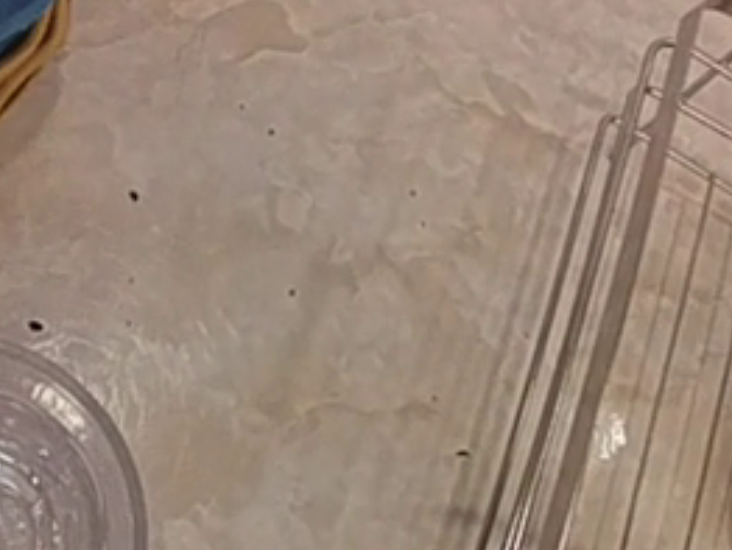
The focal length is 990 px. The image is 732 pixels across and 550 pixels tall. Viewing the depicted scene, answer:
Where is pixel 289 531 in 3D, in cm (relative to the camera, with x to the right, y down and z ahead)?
(-2.9, 9.2, 34.8)

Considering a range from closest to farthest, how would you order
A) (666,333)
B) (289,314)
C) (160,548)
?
(160,548)
(289,314)
(666,333)

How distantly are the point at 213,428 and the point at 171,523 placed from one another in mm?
37

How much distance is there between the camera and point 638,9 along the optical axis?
1.518 ft

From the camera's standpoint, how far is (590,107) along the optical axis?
1.436ft

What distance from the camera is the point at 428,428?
0.375 m

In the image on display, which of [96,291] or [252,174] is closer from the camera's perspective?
[96,291]

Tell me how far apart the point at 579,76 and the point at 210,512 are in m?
0.252

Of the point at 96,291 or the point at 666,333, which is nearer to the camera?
the point at 96,291

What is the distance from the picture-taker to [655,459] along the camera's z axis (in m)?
0.403

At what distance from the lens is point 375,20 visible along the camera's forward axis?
413 mm

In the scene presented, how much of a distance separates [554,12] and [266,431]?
0.235m

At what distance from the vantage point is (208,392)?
1.155 feet

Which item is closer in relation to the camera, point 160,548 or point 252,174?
point 160,548

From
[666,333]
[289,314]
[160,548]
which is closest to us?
[160,548]

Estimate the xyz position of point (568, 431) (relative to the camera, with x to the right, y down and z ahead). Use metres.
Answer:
(0.082, 0.063, 0.393)

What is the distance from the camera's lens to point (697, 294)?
1.414ft

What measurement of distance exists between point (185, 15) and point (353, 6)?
7.1 cm

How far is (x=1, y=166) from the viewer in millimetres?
350

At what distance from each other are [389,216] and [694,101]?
0.570 feet

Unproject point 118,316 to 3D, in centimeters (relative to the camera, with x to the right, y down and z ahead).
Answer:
(-8.9, 1.4, 34.9)

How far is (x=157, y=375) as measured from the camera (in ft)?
1.141

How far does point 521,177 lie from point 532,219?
1.9 cm
